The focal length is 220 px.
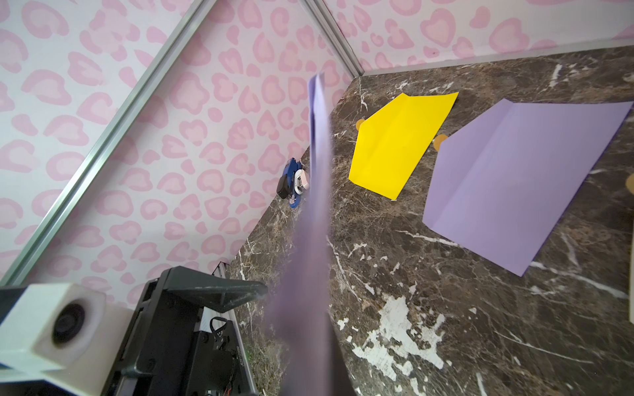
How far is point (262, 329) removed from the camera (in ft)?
1.539

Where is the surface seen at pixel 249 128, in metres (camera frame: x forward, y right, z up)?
(0.639, -0.187, 0.189)

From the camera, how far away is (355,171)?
486mm

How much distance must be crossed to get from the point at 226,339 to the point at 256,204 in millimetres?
669

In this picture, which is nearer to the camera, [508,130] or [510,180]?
[510,180]

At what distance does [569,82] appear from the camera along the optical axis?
30.1cm

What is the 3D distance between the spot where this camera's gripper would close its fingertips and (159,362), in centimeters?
14.7

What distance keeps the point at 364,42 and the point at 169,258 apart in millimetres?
802

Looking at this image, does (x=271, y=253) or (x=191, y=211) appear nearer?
(x=271, y=253)

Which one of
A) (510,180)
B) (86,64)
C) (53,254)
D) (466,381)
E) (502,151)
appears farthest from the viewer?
(53,254)

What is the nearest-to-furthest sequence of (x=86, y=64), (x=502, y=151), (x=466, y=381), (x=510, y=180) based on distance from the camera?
(x=466, y=381) → (x=510, y=180) → (x=502, y=151) → (x=86, y=64)

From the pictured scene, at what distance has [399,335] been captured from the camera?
84 mm

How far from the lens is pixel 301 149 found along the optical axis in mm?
737

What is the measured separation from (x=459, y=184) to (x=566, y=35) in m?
0.266

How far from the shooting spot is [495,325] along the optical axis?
0.243 meters

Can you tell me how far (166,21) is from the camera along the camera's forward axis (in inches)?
18.91

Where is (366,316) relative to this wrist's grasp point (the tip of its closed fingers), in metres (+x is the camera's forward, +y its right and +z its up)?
(0.242, 0.079, -0.116)

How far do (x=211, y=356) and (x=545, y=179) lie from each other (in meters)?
0.379

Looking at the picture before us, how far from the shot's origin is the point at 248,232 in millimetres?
745

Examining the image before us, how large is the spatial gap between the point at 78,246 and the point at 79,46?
418 mm

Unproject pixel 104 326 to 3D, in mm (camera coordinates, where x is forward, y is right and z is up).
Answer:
(151, -144, -81)

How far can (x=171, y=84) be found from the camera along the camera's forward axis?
1.716 ft

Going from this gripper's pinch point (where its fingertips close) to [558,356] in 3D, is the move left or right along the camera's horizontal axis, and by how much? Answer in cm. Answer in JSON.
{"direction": "right", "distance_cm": 22.7}

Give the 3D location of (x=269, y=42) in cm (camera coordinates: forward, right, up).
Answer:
(58.6, -11.9, 38.6)

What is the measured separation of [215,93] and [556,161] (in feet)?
2.170

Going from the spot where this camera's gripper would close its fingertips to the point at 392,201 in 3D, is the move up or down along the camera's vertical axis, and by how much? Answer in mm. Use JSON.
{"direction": "up", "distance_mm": 46}

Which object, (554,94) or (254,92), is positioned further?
(254,92)
